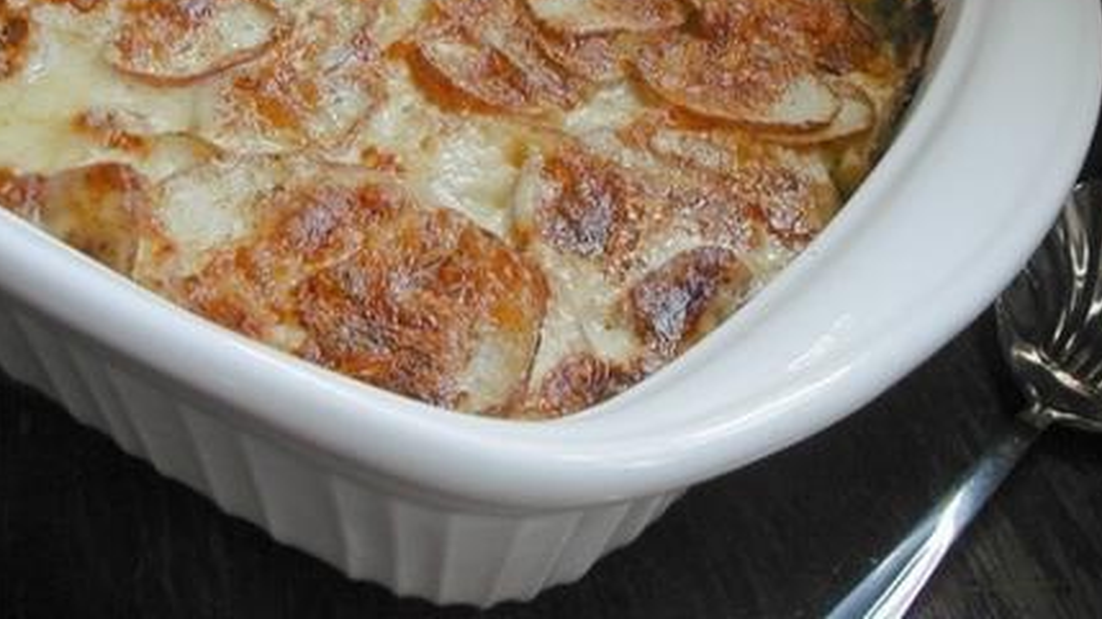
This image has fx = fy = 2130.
1. How far is the spot at (1031,101) from me, looking through this camera, in cm?
Approx. 44.3 cm
2. Please identify which of the spot at (766,396) and the spot at (14,150) is nearest the camera.
The spot at (766,396)
3. Tell me the distance from the viewpoint to the sliced potato at pixel (353,276). Use cm.
Approx. 44.4 cm
4. Measure the spot at (1059,265) to the sliced potato at pixel (353,276), straight line. Use cm.
Approx. 18.0 cm
